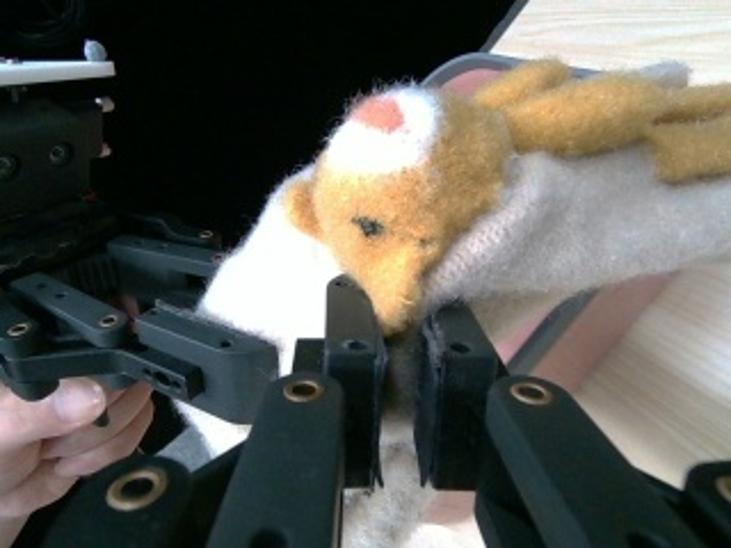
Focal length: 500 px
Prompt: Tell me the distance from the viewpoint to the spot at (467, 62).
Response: 34.2 centimeters

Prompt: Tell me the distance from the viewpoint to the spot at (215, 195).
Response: 92.0 centimeters

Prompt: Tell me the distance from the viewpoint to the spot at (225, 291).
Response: 14.2 centimeters

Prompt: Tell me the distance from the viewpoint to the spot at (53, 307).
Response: 13.3 centimeters

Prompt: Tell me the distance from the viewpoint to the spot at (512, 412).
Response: 6.6 centimeters

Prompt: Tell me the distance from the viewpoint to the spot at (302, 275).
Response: 10.7 centimeters

